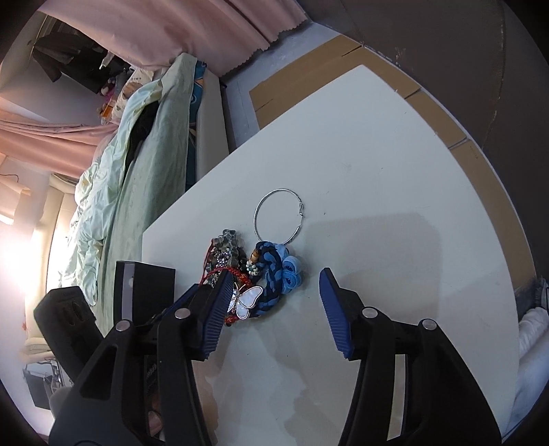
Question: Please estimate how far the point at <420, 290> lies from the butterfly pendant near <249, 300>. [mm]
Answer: 125

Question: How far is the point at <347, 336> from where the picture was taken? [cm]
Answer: 6.3

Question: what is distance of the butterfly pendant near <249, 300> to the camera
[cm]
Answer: 15.7

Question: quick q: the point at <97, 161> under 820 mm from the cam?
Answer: no

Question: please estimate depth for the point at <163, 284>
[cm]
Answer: 24.1

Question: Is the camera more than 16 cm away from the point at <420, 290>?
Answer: no

